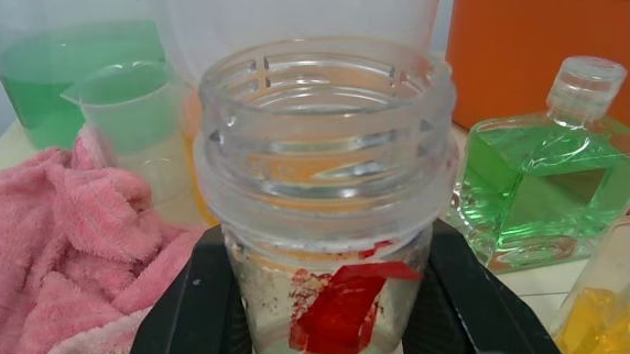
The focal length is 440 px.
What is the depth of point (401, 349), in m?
0.079
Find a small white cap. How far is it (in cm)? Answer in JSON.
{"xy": [589, 80], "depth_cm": 22.8}
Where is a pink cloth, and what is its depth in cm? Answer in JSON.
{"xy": [55, 255], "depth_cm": 26.3}
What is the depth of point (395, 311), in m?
0.067
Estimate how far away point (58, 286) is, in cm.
25.3
